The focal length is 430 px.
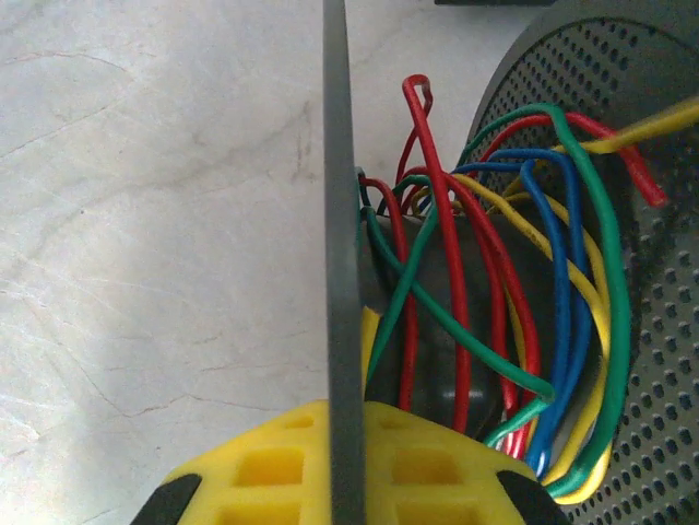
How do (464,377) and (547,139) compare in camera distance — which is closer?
(464,377)

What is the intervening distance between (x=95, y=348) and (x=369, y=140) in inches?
7.52

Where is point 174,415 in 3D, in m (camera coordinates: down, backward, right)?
(0.084, -0.236, -0.094)

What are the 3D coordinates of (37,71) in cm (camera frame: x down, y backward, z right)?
(-10.5, -23.3, -16.8)

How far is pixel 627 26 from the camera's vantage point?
3.50 inches

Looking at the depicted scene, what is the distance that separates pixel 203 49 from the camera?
237 millimetres

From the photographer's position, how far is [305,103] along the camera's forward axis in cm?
24.0

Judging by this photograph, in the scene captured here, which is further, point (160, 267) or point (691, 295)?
point (160, 267)

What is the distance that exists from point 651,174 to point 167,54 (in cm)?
24.1

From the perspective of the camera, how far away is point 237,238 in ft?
0.78

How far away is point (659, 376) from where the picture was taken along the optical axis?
0.276 ft

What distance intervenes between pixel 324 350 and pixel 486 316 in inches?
5.81

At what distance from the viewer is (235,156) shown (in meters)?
0.24

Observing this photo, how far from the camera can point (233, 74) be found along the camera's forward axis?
9.38 inches

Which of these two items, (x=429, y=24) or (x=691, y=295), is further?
(x=429, y=24)

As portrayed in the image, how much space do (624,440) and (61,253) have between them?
26.2 centimetres

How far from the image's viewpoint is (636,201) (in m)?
0.09

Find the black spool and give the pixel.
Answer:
[435, 295]
